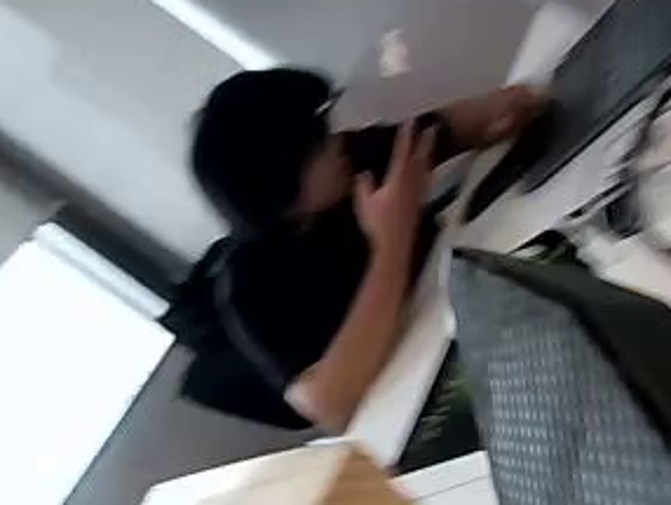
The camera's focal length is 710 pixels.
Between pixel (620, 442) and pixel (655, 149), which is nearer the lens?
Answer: pixel (620, 442)
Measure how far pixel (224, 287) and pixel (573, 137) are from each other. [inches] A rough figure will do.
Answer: roughly 24 inches
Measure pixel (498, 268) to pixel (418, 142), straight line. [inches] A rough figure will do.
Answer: roughly 35 inches
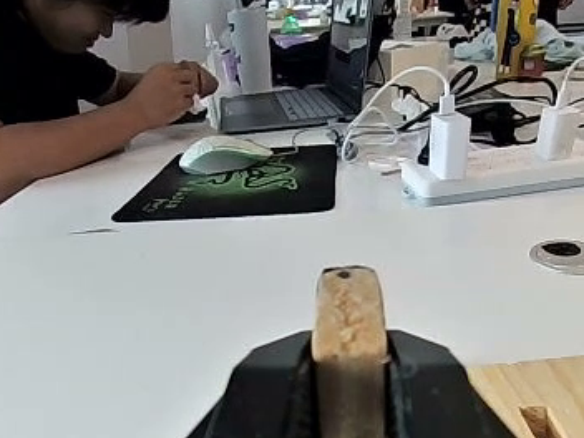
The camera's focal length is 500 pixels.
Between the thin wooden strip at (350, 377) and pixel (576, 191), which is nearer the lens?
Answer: the thin wooden strip at (350, 377)
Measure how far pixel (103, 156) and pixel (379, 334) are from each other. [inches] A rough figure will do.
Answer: roughly 32 inches
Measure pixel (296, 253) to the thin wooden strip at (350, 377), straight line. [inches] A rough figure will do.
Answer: roughly 14 inches
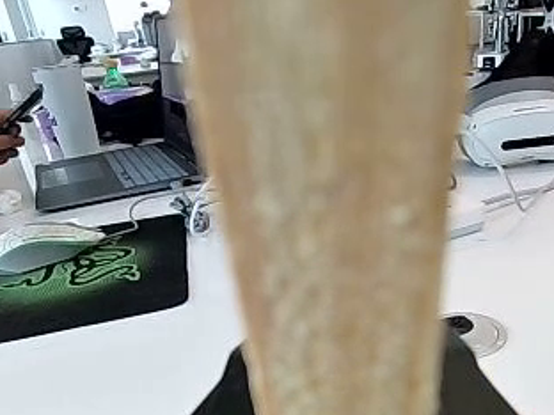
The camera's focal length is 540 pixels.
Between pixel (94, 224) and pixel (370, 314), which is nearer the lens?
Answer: pixel (370, 314)
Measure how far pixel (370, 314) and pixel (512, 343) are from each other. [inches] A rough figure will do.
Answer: roughly 14 inches
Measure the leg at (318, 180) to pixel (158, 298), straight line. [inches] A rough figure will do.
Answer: roughly 19 inches
